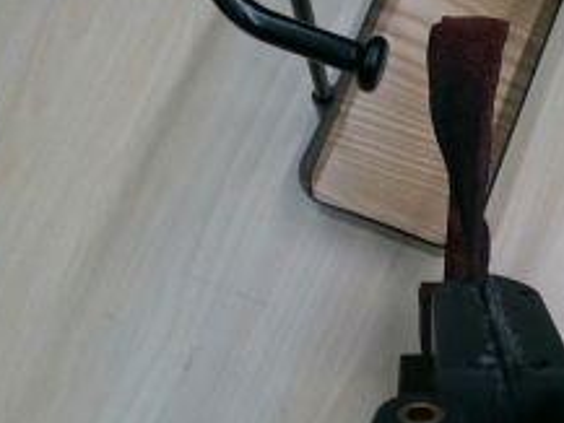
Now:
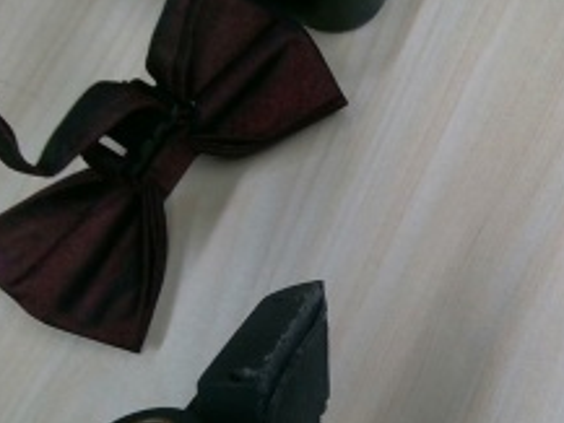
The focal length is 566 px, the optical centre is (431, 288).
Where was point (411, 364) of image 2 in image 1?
out of view
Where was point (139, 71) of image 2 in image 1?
[326, 284]
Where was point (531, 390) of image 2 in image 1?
out of view
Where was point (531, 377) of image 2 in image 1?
out of view
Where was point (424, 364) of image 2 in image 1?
out of view
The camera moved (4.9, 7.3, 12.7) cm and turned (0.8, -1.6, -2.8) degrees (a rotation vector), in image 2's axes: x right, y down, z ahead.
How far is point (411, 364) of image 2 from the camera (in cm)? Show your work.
Match in image 1: out of view, so can't triangulate
Depth ≈ 17.7 cm
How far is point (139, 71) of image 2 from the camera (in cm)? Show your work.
Match in image 1: (326, 284)
Lens distortion: small
Corrected for the turn = (326, 284) rotated by (-0.8, 1.6, 2.8) degrees = (342, 287)
Disparity in y = 287 - 71 = 216 px
Pixels from centre = 287 - 288 = -1 px
Depth = (focal length * move down - pixels from centre * move ahead) / disparity = (566 * 7.3 - (-1) * 12.7) / 216 = (4131.8 - (-12.7)) / 216 = 4144.5 / 216 = 19.2 cm
